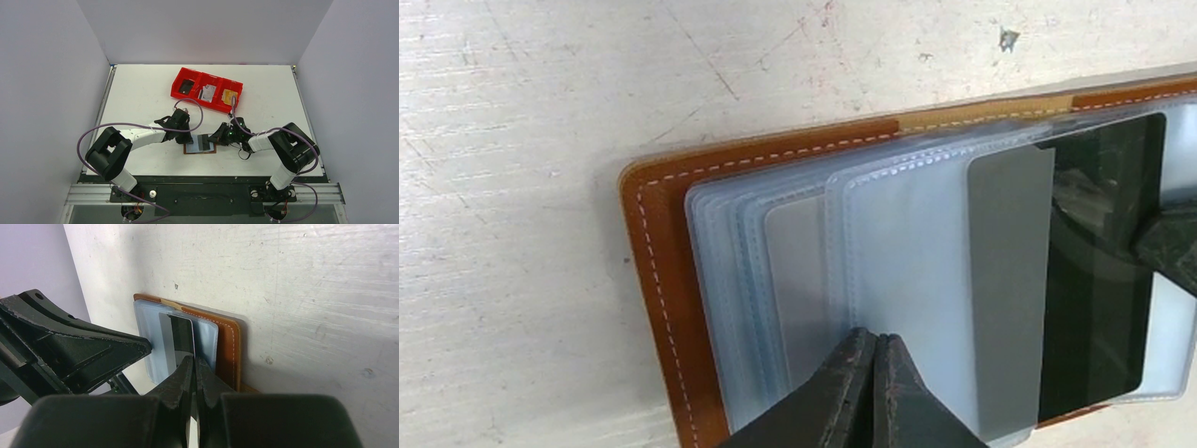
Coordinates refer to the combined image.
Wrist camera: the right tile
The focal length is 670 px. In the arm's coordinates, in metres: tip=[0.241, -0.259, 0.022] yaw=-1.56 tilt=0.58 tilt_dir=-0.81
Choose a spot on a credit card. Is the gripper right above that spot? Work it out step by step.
Credit card: pixel (1102, 279)
Where the gripper would land: (847, 309)
Offset right in the image ≈ 0.067 m
Offset up in the image ≈ 0.000 m
Image right, in the arm's axes = (cos(yaw), sin(yaw)) = (cos(-1.56), sin(-1.56)) = (0.011, -1.000)
Image up, in the arm's axes = (-sin(yaw), cos(yaw)) = (1.000, 0.011)
Move = offset right × image right + offset up × image up = 0.067 × (0.011, -1.000) + 0.000 × (1.000, 0.011) = (0.001, -0.067) m
Goal = tip + move = (0.241, -0.259) + (0.001, -0.067) = (0.242, -0.326) m
Distance to move = √(0.001² + (-0.067)²) = 0.067 m
Lined up (within 0.02 m)? 0.067 ≥ 0.02, so no
